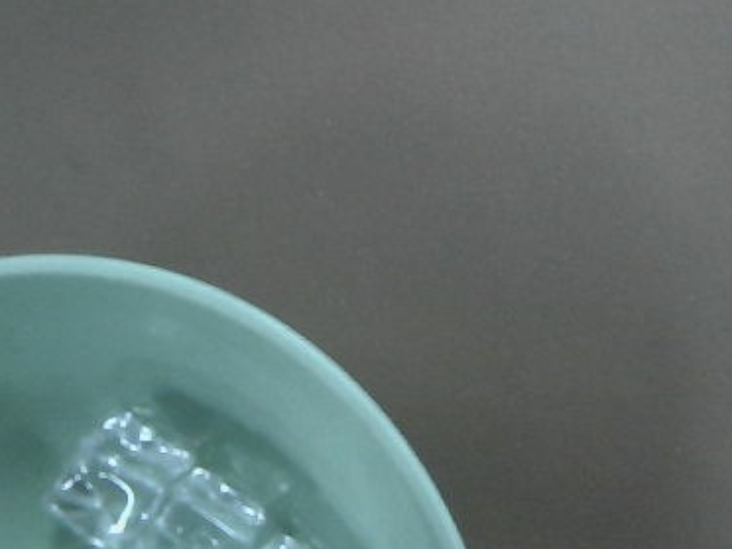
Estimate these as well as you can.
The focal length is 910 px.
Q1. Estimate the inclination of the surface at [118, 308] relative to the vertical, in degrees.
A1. ~23°.

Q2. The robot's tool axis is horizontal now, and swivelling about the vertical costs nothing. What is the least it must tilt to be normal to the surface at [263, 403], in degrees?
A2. ~28°.

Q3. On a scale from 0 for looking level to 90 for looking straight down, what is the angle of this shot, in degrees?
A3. ~83°.

